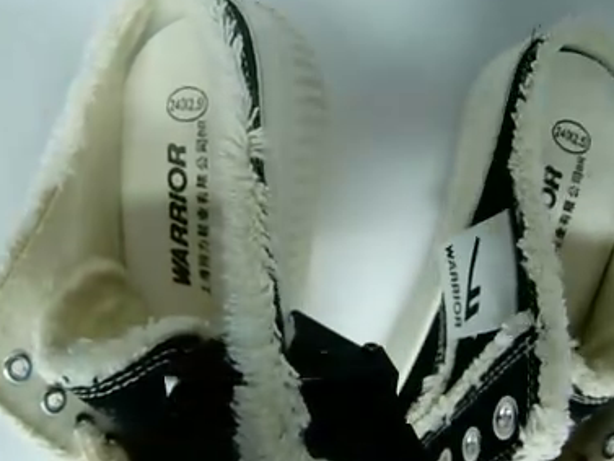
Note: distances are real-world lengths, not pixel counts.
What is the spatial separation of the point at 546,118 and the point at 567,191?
2.9cm

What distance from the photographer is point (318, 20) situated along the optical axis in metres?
0.136

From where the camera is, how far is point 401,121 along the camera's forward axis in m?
0.138

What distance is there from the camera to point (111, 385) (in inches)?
2.76

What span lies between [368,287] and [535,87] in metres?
0.110

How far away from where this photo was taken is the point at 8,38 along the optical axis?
9.3 cm

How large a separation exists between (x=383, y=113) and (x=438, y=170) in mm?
34

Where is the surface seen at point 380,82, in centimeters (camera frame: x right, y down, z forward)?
(3.3, -6.3, 13.6)

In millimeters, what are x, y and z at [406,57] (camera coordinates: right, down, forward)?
(44, -73, 131)

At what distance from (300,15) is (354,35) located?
27 mm

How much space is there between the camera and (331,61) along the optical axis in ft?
0.456

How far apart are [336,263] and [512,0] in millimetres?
151

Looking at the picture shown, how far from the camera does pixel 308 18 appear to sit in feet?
0.448

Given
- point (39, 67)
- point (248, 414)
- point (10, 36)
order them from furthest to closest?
1. point (39, 67)
2. point (10, 36)
3. point (248, 414)

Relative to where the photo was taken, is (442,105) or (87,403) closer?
(87,403)

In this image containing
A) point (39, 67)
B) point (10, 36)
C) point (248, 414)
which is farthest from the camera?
point (39, 67)

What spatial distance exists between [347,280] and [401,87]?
0.090 metres

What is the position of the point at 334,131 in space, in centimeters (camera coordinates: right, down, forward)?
(1.2, -4.3, 14.6)

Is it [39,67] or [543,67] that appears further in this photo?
[39,67]

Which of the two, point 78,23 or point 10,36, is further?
point 78,23

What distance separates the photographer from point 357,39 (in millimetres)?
134

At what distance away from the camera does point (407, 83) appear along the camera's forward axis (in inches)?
5.27

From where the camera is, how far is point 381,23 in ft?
0.427
